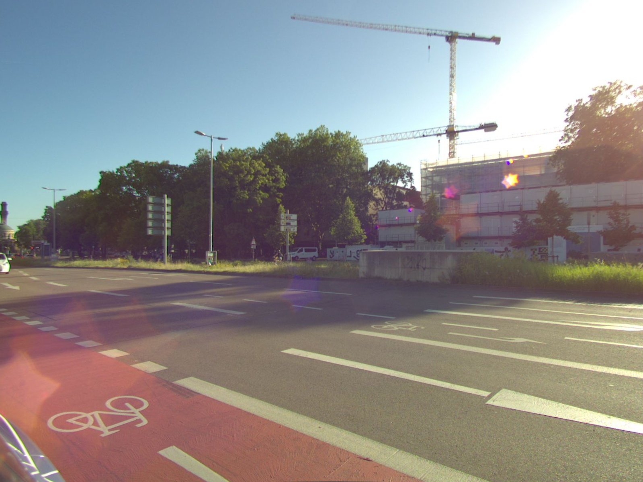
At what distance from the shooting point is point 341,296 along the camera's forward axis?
36.4ft

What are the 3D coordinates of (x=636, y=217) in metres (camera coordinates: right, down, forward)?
(31.57, -2.30, 39.07)

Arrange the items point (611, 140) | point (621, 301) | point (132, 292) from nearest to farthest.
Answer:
point (621, 301) < point (132, 292) < point (611, 140)

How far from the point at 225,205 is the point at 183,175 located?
19.8 metres

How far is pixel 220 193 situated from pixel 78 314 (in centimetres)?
5371

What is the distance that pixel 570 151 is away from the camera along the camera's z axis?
5538cm

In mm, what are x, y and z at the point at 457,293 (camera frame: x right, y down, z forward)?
(3862, 1441, 11206)

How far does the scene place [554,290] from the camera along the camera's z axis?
11.0m

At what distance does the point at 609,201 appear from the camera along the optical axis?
40549 millimetres

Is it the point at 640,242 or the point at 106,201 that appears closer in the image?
the point at 640,242

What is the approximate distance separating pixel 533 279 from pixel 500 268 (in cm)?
125

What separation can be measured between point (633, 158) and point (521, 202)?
43.7 feet

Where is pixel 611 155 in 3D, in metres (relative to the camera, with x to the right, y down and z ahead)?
(34.26, -9.78, 46.12)

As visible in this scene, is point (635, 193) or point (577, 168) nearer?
point (635, 193)

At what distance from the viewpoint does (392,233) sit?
69.3m

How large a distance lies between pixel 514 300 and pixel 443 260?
4.14m

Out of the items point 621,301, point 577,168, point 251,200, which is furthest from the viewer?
point 251,200

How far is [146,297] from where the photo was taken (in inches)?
471

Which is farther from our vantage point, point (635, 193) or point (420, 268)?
point (635, 193)

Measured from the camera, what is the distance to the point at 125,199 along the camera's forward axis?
78250 millimetres

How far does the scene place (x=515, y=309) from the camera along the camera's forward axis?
27.0ft

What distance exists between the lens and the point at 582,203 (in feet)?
138

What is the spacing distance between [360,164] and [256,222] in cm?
2767
